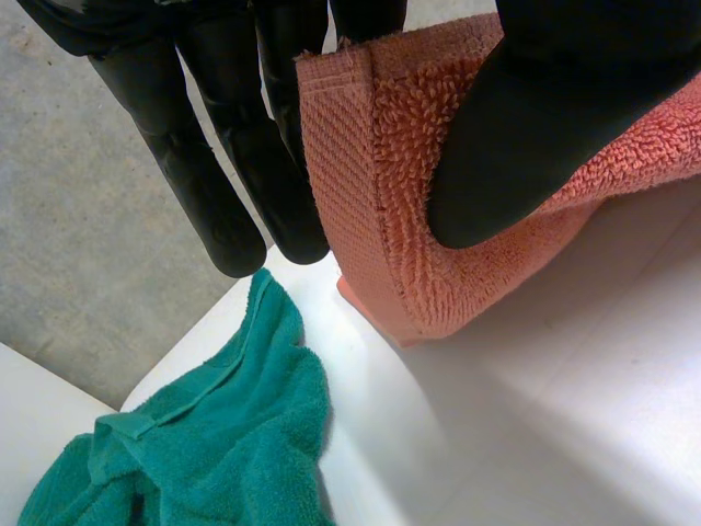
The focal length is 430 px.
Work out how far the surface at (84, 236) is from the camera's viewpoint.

I'd estimate 59.8 cm.

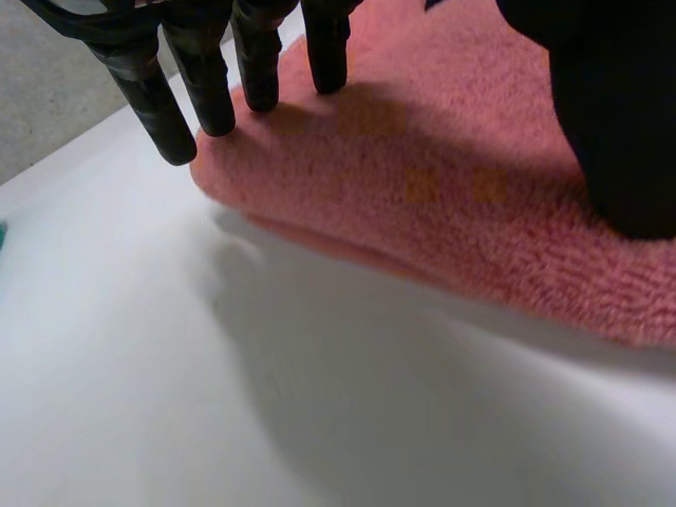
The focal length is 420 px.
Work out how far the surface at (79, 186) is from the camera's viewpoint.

I'd estimate 36.0 cm.

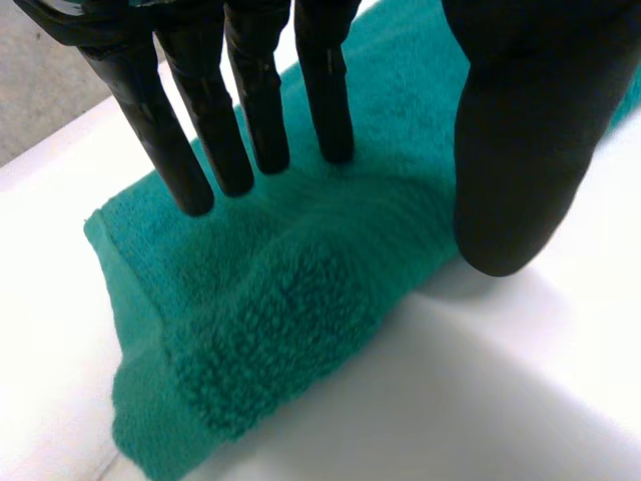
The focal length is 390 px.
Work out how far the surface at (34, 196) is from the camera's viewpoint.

I'd estimate 35.4 cm.

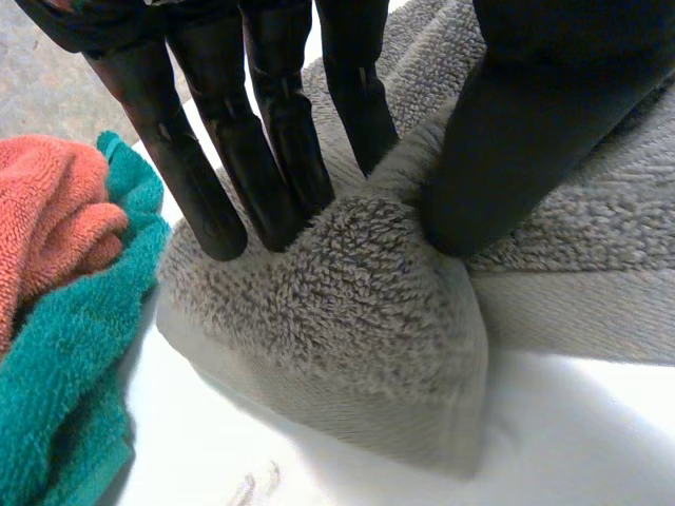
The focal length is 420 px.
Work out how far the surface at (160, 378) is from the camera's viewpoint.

I'd estimate 17.8 cm.

